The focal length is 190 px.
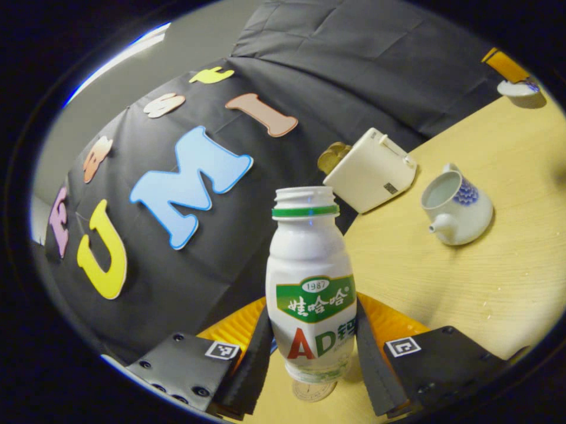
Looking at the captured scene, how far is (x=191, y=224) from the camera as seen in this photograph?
0.479 meters

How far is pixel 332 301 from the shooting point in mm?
79

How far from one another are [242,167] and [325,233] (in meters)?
0.503

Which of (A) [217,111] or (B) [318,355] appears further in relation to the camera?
(A) [217,111]

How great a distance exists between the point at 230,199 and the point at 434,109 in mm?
750

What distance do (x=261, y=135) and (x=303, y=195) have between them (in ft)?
1.772

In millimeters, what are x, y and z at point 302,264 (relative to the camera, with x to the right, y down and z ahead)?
(8, 27, 82)

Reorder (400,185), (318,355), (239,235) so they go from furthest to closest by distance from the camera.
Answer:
(239,235) → (400,185) → (318,355)

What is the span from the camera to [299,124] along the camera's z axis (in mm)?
532

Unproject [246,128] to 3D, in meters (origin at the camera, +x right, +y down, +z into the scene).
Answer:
(-0.129, -0.309, 0.557)

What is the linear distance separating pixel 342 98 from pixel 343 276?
2.011 ft

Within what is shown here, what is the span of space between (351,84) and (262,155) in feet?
1.307

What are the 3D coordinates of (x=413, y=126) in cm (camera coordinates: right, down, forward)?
(39.9, -31.7, 43.1)

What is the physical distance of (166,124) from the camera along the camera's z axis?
0.584 m

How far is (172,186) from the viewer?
1.652 ft

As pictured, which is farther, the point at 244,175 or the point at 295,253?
the point at 244,175

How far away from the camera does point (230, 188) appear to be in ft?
1.718

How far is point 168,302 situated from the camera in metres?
0.398

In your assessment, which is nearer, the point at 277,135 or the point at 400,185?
the point at 400,185

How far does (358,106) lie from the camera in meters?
0.466

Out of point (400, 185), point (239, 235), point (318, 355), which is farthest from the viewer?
point (239, 235)

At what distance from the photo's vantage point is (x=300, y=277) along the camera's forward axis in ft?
0.263

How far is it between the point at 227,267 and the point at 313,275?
431 millimetres
